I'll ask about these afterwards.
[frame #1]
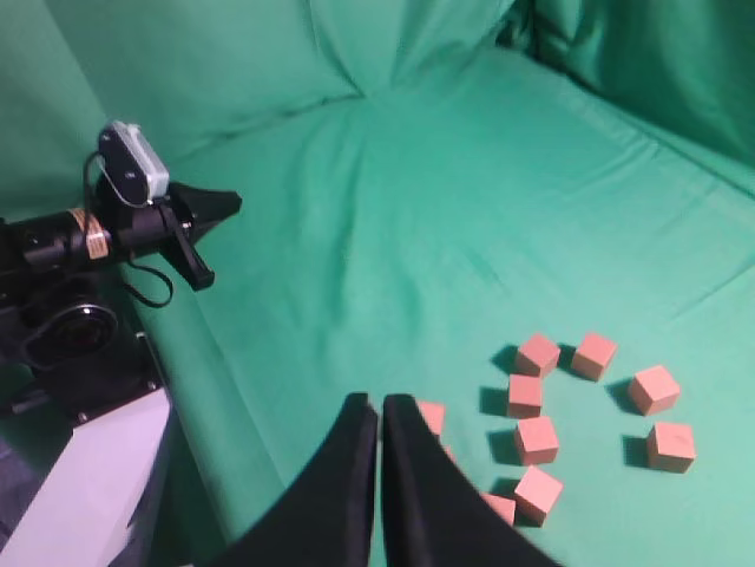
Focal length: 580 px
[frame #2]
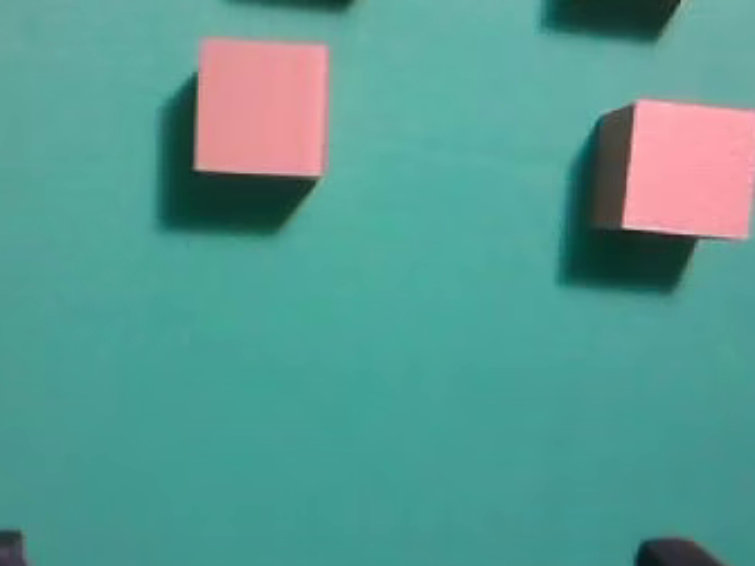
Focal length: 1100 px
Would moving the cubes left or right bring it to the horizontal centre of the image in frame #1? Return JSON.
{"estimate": "left"}
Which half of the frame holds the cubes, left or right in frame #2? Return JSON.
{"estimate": "left"}
